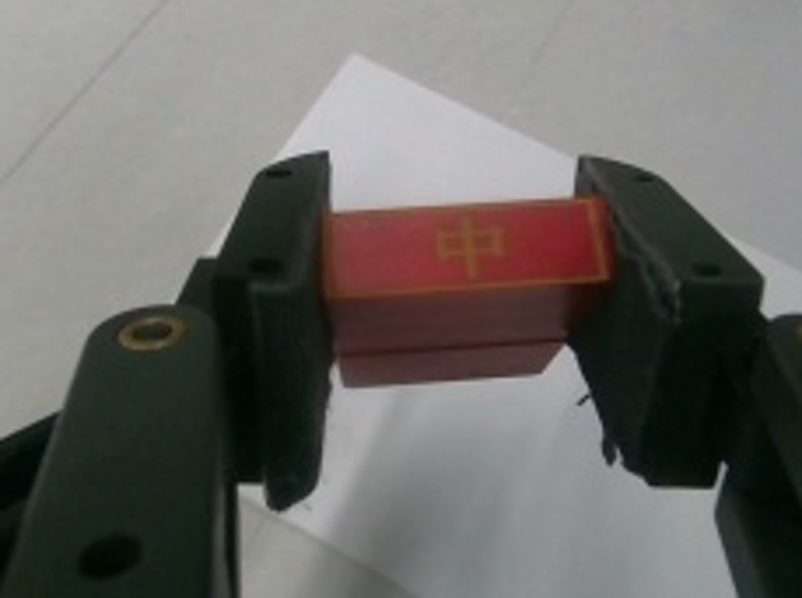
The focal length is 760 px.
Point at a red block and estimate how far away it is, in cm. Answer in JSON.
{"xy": [464, 281], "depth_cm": 7.6}
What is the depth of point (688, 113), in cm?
19.4
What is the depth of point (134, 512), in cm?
5.3
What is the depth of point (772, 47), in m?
0.206
